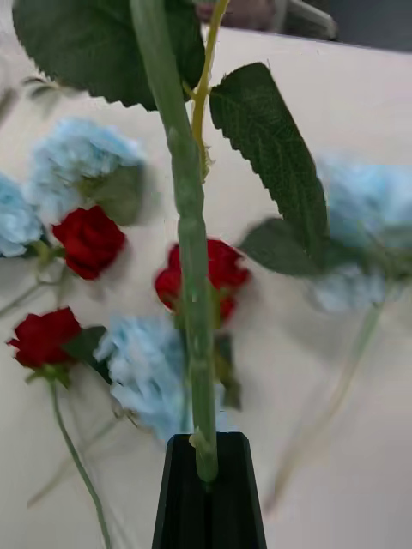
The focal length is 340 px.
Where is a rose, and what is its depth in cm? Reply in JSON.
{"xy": [90, 243], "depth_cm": 39.5}
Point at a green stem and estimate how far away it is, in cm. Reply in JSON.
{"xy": [53, 389], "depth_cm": 38.6}
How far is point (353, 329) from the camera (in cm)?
30.0
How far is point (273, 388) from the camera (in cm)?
31.4
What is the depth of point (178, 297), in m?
0.318
